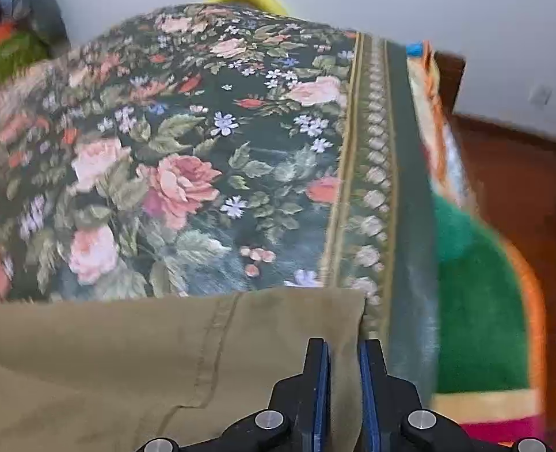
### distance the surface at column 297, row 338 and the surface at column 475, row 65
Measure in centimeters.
148.6 cm

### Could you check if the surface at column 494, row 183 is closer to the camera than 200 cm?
Yes

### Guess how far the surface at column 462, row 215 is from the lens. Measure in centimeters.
24.2 cm

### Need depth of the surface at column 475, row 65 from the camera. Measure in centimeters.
118.8 cm

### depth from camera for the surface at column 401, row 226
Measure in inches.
8.8 in

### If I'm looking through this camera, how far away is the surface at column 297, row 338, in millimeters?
142 mm

